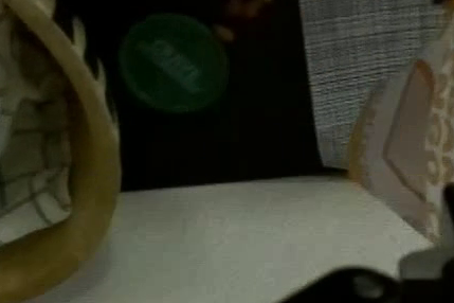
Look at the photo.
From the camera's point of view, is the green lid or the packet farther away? the green lid
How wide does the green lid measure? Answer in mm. 88 mm
